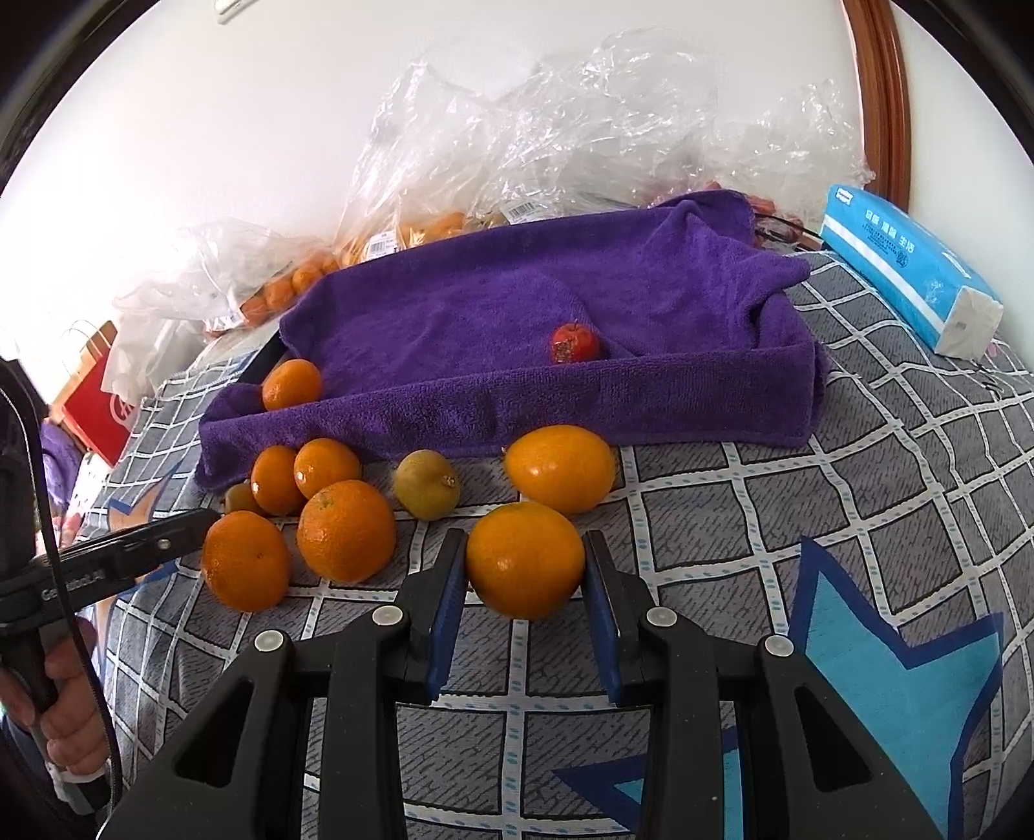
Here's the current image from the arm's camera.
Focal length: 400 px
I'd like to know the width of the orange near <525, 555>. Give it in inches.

Roughly 1.2 inches.

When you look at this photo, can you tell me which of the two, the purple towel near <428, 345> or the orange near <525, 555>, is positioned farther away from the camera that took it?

I'd go with the purple towel.

